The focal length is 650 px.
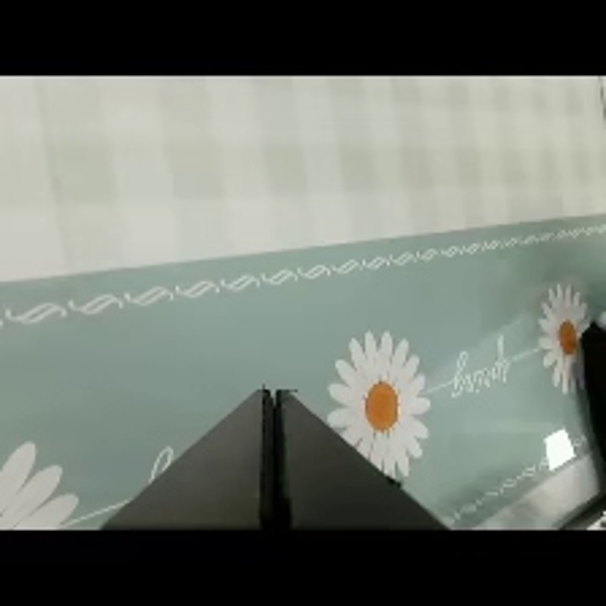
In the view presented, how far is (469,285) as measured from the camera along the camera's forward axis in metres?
0.595

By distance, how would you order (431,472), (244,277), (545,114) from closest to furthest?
(244,277) < (431,472) < (545,114)

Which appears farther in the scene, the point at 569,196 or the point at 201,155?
the point at 569,196

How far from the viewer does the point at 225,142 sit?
16.92 inches

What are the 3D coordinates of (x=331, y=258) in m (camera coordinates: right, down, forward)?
(0.037, -0.041, 0.485)

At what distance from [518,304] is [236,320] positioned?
34.3 centimetres

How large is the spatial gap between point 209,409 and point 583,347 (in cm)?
48.6

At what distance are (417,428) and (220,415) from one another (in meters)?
0.195

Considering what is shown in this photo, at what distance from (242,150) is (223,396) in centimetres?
16.5

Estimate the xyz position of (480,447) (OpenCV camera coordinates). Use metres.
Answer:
(0.178, 0.121, 0.584)

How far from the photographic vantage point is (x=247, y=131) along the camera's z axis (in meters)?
0.441

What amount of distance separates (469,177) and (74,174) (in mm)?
381

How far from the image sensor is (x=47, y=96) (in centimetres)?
35.4

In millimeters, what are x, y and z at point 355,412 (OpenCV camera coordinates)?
(55, 74, 489)

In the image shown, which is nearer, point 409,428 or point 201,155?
point 201,155

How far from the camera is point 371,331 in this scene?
508 mm

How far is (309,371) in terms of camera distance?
1.518 feet

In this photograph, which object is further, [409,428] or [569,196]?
[569,196]

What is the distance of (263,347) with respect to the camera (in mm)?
438

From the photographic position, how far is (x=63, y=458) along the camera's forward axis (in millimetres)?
346

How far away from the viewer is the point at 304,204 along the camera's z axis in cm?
47.1

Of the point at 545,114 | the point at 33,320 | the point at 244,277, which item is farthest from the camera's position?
the point at 545,114

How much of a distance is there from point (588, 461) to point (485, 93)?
0.407 m
